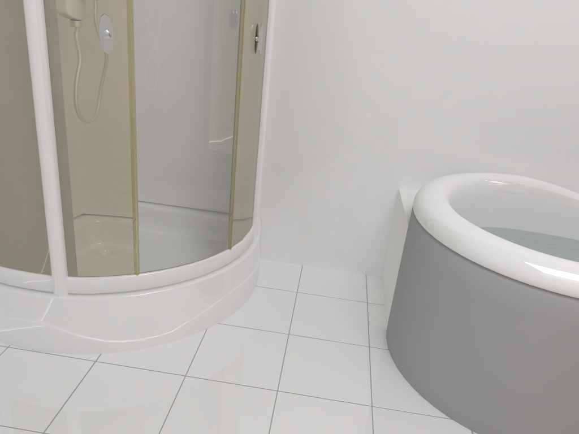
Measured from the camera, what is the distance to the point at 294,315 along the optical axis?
220 cm

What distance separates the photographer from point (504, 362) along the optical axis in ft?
5.08

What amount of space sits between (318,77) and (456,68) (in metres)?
0.60

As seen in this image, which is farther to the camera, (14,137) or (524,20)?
(524,20)

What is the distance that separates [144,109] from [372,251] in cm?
132

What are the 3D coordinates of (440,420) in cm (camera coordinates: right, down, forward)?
(52, 70, 171)

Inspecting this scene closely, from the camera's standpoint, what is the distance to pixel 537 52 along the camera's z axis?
6.90 ft

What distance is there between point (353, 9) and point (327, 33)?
15 cm

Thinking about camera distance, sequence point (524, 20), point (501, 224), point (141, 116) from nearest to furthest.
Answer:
point (524, 20) → point (501, 224) → point (141, 116)

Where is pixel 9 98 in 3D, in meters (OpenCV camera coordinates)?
(-0.84, -0.36, 1.51)

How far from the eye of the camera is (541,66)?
212cm

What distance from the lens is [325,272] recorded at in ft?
8.45

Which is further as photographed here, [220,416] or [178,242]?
[178,242]

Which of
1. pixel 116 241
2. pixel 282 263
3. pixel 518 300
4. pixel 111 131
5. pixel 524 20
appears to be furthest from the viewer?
pixel 282 263

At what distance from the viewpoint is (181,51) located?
226 centimetres

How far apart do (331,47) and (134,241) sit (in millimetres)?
1185

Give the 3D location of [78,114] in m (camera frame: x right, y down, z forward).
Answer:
(-0.64, -0.31, 1.53)

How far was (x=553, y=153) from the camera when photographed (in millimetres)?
2254

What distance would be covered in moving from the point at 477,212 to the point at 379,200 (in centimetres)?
46

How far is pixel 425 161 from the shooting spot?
2336mm

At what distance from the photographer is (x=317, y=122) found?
2.32 meters

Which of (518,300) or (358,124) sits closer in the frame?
(518,300)

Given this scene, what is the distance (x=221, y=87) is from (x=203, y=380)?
1.29 m
